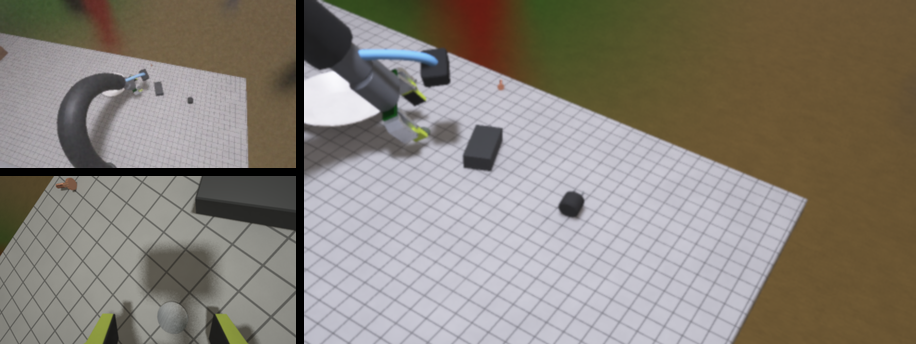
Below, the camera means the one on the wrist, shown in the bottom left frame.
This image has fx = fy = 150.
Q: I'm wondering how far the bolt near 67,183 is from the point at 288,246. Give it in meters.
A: My estimate is 0.203 m.
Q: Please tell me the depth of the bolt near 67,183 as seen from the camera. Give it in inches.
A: I'd say 6.2 in.
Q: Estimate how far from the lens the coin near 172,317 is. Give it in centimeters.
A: I'd say 11.6 cm.
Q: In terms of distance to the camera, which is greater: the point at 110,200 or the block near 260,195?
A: The point at 110,200 is further.
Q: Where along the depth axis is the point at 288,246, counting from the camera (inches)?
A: It's 3.8 in away.
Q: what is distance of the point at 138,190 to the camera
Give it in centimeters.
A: That's 14.0 cm.
